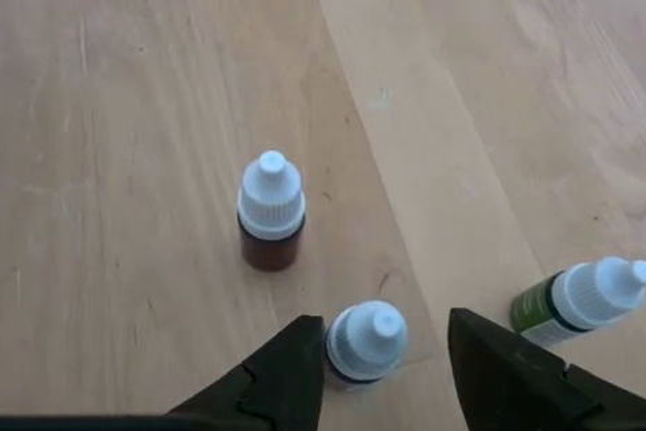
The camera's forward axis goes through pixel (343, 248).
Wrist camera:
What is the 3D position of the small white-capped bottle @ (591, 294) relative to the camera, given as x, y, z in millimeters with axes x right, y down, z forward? [63, 11, 113]
